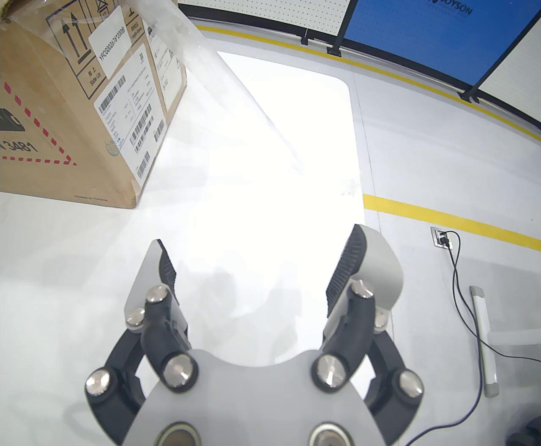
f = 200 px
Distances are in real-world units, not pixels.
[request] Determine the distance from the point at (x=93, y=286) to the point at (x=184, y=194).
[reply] That's roughly 0.120 m.
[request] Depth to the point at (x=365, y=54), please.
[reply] 1.865 m from the camera.
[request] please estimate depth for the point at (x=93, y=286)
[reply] It's about 0.180 m away.
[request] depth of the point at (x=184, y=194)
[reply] I'd estimate 0.232 m.
